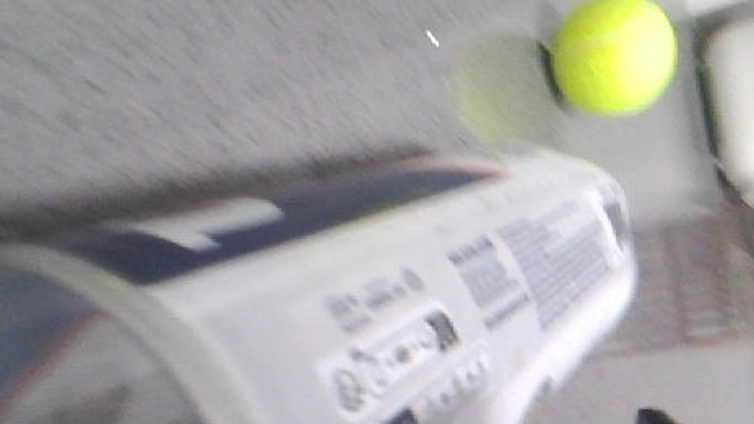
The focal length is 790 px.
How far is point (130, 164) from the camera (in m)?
0.179
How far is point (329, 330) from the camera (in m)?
0.123
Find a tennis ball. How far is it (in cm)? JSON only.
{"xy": [613, 54], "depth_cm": 41.9}
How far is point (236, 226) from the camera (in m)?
0.133
